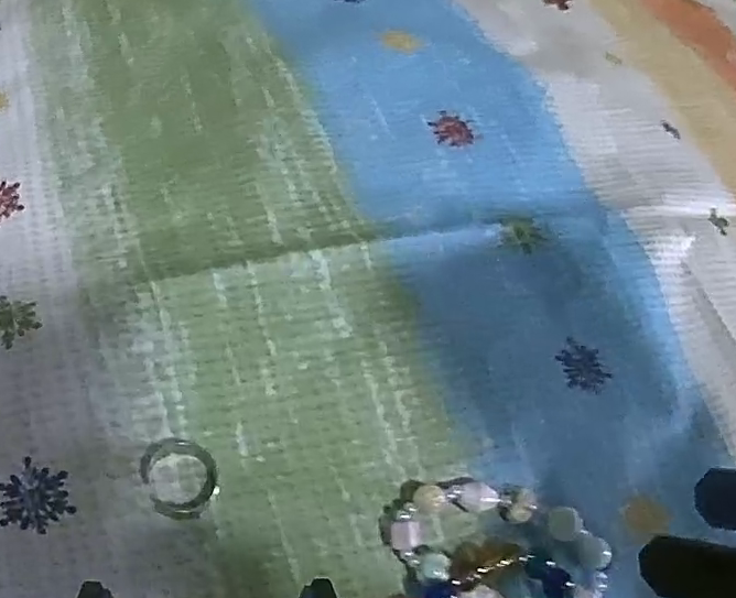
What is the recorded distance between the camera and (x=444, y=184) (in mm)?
274

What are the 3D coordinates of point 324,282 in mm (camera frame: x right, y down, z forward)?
(-15, -6, 231)

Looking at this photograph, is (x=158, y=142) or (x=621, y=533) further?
(x=158, y=142)

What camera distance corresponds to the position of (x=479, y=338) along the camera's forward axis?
23.6cm

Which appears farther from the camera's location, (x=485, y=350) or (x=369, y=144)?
(x=369, y=144)

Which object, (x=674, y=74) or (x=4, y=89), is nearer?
(x=4, y=89)

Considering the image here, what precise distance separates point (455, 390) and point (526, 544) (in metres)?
0.055

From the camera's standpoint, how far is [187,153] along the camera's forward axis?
9.88 inches

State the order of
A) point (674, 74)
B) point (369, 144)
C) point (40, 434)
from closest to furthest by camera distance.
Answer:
1. point (40, 434)
2. point (369, 144)
3. point (674, 74)

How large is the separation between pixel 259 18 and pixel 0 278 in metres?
0.188

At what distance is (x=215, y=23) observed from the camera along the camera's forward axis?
0.998 ft

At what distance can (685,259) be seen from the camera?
0.294 m

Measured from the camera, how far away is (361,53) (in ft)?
1.024

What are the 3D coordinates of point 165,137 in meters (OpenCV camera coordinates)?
(-0.076, -0.066, 0.254)

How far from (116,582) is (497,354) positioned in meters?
0.146

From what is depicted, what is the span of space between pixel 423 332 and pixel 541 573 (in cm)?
8.8

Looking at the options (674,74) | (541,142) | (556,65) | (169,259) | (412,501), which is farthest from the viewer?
(674,74)

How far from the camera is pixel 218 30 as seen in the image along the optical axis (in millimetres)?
302

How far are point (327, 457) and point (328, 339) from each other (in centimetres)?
4.0

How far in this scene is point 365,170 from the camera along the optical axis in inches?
10.50

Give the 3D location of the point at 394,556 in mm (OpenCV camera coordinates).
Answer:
(10, 73, 186)

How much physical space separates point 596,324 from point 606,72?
185mm

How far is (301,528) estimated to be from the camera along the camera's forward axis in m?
0.183
